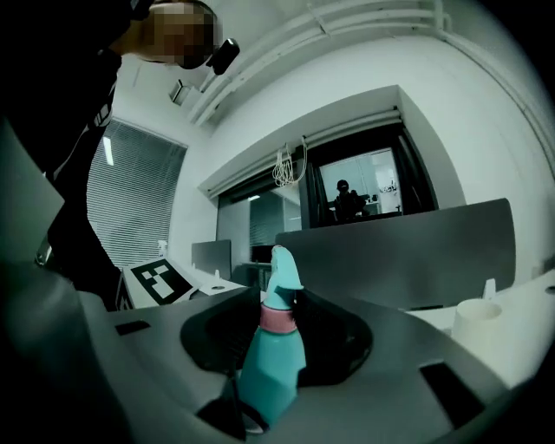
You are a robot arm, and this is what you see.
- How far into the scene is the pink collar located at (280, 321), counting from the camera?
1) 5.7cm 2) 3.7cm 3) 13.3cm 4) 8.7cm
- 4
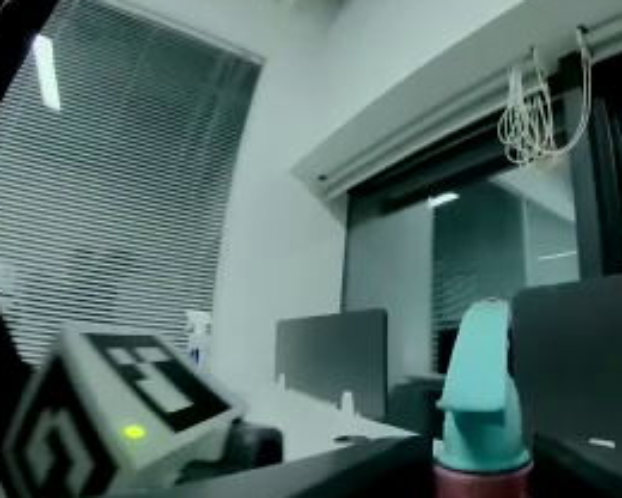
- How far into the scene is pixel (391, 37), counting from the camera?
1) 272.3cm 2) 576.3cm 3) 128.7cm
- 3
